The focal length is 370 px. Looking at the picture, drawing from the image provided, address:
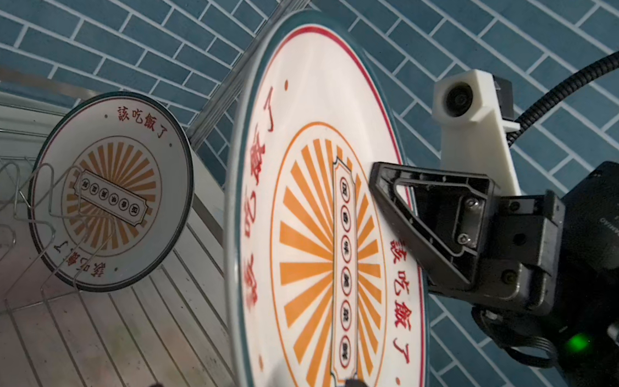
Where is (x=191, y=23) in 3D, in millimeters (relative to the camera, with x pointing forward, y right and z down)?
(635, -218, -285)

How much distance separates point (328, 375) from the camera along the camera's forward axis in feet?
0.426

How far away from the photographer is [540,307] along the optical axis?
0.671 feet

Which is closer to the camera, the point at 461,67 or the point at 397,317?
the point at 397,317

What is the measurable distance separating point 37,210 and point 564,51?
29.28 inches

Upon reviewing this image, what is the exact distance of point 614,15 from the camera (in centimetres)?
60.5

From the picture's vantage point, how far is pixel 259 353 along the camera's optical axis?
0.291 feet

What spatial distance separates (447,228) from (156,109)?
267mm

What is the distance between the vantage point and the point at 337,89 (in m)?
0.171

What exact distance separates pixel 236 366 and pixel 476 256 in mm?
165

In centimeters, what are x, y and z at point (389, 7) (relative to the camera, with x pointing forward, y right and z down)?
(71.6, 14.3, -32.5)

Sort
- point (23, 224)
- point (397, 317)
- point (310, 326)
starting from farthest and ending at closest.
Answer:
1. point (23, 224)
2. point (397, 317)
3. point (310, 326)

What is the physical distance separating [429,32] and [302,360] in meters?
0.691

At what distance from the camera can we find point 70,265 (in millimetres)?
318

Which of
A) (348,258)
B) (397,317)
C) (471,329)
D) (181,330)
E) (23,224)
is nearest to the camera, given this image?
(348,258)

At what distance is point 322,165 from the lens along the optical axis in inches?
6.06

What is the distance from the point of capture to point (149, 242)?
32.0 centimetres

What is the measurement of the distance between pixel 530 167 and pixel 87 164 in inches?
25.24

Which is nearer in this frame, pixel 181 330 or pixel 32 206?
pixel 32 206

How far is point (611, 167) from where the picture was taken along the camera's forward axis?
275 millimetres

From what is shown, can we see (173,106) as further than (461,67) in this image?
Yes

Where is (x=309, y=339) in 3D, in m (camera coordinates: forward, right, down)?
(0.121, -0.001, 0.044)

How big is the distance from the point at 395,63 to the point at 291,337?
2.212 feet
